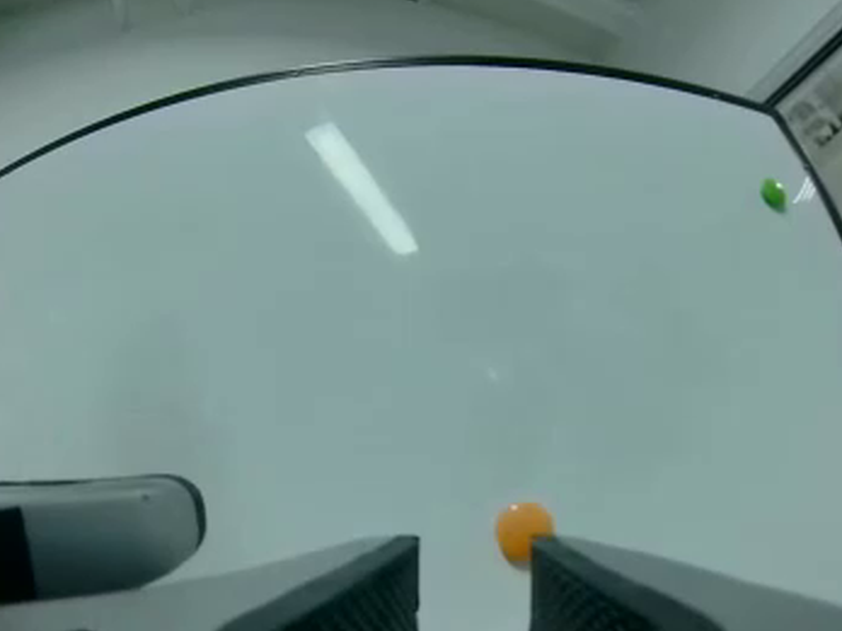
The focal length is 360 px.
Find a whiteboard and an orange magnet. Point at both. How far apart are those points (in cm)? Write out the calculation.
Whiteboard: at (422, 288), depth ≈ 22.2 cm
Orange magnet: at (526, 528), depth ≈ 17.5 cm
Gap across the image ≈ 14.2 cm
Depth gap = 22.2 − 17.5 = 4.7 cm
Distance = √(gap across the image² + depth gap²) = √(14.2² + 4.7²) = 15.0 cm
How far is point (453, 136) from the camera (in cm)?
27.2
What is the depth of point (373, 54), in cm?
114.7
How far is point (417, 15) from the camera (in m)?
1.316
